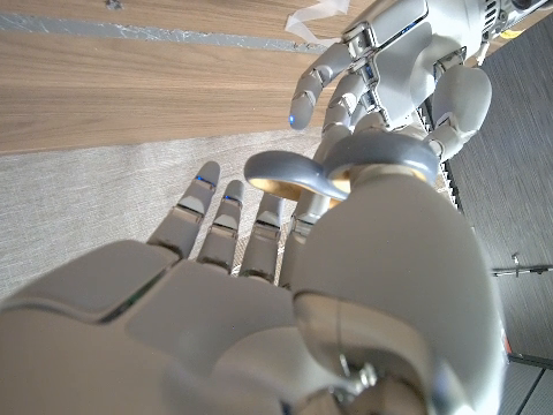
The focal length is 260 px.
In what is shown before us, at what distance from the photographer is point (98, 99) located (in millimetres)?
389

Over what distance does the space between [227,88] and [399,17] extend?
1.034 feet

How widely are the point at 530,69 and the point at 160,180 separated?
2.028m

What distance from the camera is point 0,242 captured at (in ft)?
1.381

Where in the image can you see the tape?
[311, 14]

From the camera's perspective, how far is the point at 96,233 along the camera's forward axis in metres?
0.472

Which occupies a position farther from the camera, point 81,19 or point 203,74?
point 203,74

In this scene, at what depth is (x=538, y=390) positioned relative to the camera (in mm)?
1393

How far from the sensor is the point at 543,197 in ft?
4.701

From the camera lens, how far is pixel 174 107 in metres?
0.459

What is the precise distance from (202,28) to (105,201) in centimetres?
33.4

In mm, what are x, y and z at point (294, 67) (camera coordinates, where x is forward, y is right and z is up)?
(452, 33, 225)

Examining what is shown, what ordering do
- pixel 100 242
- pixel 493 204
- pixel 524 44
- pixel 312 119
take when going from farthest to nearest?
1. pixel 493 204
2. pixel 524 44
3. pixel 312 119
4. pixel 100 242

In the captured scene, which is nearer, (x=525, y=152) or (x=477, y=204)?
(x=525, y=152)

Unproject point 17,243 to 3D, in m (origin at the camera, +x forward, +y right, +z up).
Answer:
(0.429, -0.401, -0.053)

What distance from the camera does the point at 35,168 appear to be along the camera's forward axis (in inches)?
18.11

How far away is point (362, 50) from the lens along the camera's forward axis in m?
0.209

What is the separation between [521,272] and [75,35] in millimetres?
2307
